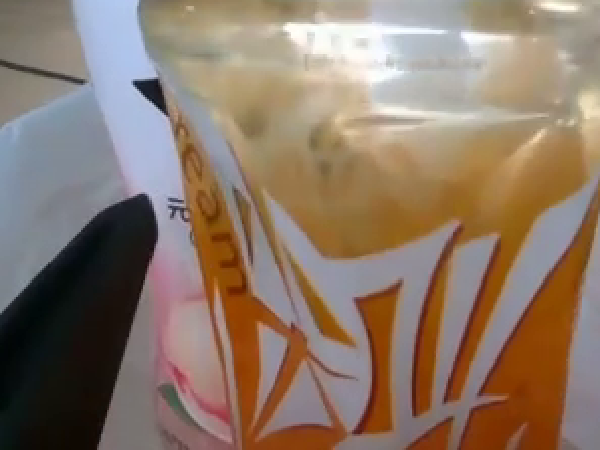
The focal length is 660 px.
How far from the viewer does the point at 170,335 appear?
0.565 feet

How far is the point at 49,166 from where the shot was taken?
173 mm

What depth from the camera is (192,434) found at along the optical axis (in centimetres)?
18.7

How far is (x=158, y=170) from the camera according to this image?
14.4 centimetres

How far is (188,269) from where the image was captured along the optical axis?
0.519 feet

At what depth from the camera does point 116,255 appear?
112mm

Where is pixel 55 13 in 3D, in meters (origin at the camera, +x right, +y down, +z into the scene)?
(-0.165, -0.145, 0.479)

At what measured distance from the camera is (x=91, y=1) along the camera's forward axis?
0.439ft

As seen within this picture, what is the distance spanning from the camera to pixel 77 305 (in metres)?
0.10

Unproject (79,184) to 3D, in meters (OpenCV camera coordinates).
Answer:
(-0.055, -0.010, 0.177)

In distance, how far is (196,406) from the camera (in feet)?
0.58

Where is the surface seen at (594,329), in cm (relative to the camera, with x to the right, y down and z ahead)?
(10.3, 3.6, 22.1)
